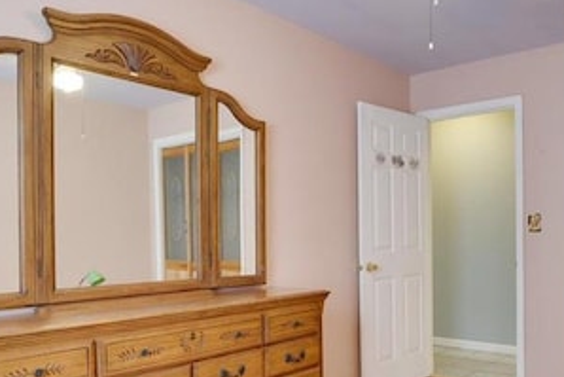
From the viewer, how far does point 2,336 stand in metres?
1.96

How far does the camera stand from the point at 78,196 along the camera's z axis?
2.71m

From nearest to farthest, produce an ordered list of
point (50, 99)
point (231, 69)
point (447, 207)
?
point (50, 99), point (231, 69), point (447, 207)

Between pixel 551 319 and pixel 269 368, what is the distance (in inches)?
88.0

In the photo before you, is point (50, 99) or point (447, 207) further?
point (447, 207)

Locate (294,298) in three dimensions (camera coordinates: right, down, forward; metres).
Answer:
(0.08, 0.57, 2.86)

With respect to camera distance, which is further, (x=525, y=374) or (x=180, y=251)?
(x=525, y=374)

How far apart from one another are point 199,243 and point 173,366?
33.8 inches

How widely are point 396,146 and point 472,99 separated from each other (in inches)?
28.3

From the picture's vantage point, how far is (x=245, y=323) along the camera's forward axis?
2.63m

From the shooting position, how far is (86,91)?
2772 mm

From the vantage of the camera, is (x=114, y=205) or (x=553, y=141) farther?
(x=553, y=141)

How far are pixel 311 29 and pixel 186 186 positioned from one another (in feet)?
4.73

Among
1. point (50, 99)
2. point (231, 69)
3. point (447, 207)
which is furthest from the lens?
point (447, 207)

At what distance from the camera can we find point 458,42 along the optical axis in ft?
12.5

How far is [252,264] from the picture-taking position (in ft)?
10.9

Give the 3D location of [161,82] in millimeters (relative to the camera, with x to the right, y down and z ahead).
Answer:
(-571, -522, 3019)

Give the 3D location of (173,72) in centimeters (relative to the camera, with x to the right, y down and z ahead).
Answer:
(-52, -58, 307)

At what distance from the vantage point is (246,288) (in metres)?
3.25

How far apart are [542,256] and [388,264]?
115 cm

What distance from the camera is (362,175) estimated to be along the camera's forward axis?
3.96m

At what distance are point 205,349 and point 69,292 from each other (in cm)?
63

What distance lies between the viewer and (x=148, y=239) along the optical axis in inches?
115
